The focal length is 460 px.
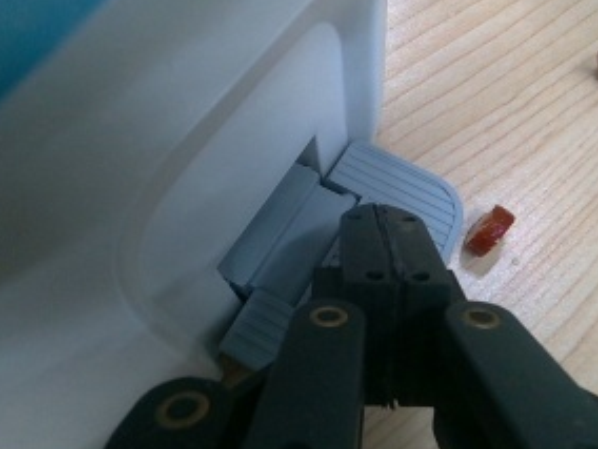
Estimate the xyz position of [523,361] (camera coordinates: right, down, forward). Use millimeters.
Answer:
(29, 18, 57)

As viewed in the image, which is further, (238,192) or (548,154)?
(548,154)

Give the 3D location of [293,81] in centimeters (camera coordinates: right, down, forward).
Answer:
(-0.1, -2.7, 8.5)

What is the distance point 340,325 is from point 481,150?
0.09 m

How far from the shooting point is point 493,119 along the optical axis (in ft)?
0.45

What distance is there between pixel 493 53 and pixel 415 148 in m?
0.05

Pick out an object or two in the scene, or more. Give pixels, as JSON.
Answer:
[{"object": "grey pedal", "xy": [390, 182]}]

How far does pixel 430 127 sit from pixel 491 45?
0.04 m

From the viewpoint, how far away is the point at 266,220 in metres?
0.10

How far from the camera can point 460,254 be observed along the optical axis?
120 mm

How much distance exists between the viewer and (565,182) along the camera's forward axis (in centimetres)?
12.5

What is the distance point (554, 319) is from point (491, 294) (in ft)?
0.05

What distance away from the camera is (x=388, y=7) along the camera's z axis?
0.17 metres

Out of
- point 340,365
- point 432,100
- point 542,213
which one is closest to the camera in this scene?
point 340,365

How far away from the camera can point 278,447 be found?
0.154 feet

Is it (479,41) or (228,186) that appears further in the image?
(479,41)

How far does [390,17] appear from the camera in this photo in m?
0.16

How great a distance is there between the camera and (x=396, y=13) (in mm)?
165
